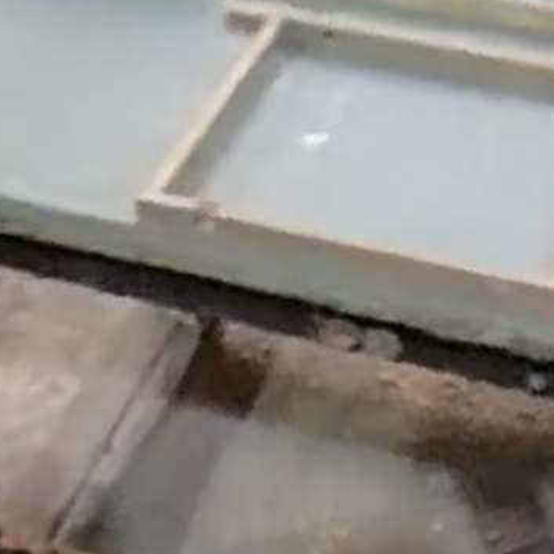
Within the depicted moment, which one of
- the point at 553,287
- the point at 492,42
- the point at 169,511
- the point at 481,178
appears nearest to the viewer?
the point at 553,287

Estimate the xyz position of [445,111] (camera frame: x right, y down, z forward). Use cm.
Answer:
(9.0, -8.8, 65.7)

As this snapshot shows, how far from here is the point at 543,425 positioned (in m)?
1.13

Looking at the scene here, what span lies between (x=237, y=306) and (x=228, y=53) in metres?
0.16

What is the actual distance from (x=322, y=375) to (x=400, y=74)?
537 mm

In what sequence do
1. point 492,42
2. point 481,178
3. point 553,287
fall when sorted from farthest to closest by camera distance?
point 492,42, point 481,178, point 553,287

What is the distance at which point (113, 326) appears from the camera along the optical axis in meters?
1.21

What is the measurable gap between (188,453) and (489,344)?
0.61 m

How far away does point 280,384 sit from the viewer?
1.19 meters

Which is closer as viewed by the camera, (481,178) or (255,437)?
(481,178)

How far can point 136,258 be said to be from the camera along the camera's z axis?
0.61m

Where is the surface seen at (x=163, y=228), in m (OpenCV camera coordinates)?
(-0.052, -0.023, 0.584)

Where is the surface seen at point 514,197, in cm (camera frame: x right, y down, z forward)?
(12.0, -4.0, 62.5)

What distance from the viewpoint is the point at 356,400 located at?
1.18m

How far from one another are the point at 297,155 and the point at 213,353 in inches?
21.61

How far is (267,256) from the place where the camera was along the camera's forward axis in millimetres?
578

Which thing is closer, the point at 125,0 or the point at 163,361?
the point at 125,0

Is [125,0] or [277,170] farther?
[125,0]

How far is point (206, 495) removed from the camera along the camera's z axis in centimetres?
111.9

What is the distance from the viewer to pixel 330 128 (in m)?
0.67

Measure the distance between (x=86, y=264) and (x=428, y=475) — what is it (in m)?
0.54

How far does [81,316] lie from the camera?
121.7 centimetres

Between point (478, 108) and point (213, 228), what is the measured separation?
0.565 feet
